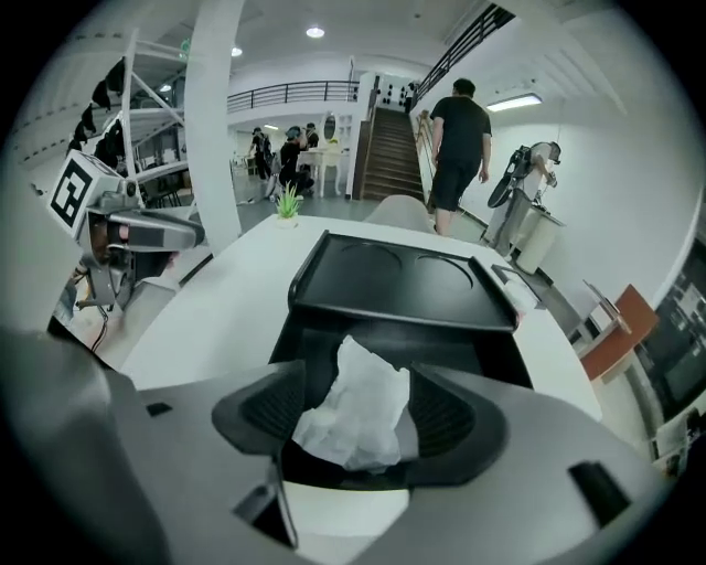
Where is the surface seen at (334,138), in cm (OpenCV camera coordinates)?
(-40.7, -265.0, 247.4)

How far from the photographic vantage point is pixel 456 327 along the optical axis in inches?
5.68

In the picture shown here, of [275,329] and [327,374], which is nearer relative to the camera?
[327,374]

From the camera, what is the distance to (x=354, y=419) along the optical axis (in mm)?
107

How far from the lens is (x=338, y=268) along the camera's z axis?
0.187 meters

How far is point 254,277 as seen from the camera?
10.45 inches

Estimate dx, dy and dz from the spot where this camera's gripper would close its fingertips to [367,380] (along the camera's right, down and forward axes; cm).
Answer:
(1.6, 3.0, 2.4)

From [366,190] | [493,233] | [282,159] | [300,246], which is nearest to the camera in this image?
[300,246]

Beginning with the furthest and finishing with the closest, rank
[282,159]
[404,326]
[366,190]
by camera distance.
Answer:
[366,190]
[282,159]
[404,326]

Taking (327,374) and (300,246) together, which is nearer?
(327,374)

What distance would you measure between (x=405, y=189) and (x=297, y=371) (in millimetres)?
3592

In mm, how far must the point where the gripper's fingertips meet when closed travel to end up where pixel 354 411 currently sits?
48

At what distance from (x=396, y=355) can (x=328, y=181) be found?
3.529 meters

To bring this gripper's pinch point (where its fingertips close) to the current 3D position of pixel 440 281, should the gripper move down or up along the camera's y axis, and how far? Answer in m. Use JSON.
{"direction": "up", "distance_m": 0.054}

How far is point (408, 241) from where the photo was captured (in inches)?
17.38

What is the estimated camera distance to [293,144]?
2.047 metres

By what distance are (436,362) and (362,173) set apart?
312.4cm

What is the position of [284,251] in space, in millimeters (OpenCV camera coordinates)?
(-158, -69, 340)

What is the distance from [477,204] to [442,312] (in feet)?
13.864

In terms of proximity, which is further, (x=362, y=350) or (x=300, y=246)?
(x=300, y=246)

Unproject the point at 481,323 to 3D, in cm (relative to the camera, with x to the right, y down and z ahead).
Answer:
(13.0, 4.3, 14.7)

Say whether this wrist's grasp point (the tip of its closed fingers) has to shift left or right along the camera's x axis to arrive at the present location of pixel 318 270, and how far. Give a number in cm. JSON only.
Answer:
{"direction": "left", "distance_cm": 3.5}

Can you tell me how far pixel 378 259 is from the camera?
213 mm

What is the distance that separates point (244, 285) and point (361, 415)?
0.257m

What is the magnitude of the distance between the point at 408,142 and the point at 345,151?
1.728 m

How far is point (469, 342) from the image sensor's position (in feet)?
0.591

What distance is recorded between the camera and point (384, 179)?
296.4 centimetres
